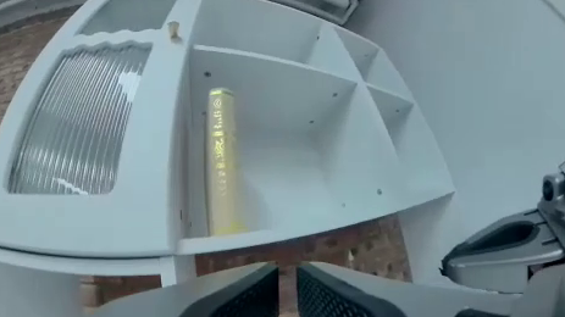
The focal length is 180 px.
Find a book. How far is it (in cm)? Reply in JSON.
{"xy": [220, 161], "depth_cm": 23.8}
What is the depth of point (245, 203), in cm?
45.5
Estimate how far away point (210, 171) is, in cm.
23.3
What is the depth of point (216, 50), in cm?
28.8
